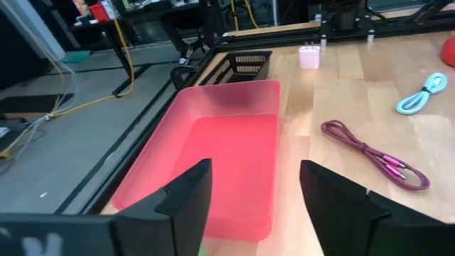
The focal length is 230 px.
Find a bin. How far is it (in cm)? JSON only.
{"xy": [227, 148], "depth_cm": 38.6}
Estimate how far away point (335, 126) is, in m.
0.36
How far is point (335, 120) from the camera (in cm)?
36.8
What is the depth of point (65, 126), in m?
2.33
